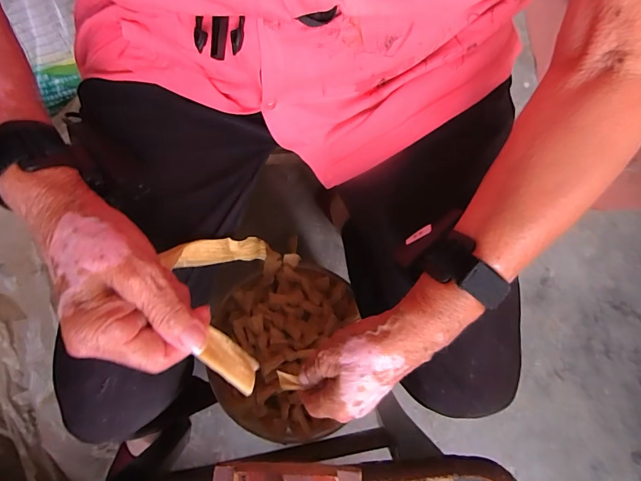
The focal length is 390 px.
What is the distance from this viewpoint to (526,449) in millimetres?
733

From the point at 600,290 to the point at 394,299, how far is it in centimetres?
64.1

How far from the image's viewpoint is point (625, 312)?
784mm

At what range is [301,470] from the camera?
1.028 feet

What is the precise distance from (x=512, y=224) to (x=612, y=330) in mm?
714

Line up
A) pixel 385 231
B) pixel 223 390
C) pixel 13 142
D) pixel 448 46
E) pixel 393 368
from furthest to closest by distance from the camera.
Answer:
pixel 223 390 > pixel 385 231 > pixel 448 46 > pixel 393 368 > pixel 13 142

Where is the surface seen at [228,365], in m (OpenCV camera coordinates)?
(-0.054, 0.073, 0.230)

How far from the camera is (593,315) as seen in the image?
0.77 meters

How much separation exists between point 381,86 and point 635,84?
172 mm

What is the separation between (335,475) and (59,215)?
0.28 m

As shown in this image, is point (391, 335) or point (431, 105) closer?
point (391, 335)

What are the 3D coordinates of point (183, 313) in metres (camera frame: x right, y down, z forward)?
(-0.079, 0.042, 0.222)

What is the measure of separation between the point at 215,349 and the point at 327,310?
12.18 inches

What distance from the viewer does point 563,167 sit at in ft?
0.75

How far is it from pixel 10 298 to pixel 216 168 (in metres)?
0.55

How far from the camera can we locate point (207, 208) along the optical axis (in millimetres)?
335

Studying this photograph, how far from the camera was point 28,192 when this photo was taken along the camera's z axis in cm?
21.2

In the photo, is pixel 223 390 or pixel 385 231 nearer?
pixel 385 231

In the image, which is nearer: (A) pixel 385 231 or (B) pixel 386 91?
(B) pixel 386 91

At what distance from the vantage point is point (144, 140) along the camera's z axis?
293 millimetres

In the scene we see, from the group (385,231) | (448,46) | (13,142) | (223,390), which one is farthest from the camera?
(223,390)

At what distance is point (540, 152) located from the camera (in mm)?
240

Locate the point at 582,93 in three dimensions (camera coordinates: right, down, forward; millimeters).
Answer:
(155, -88, 230)
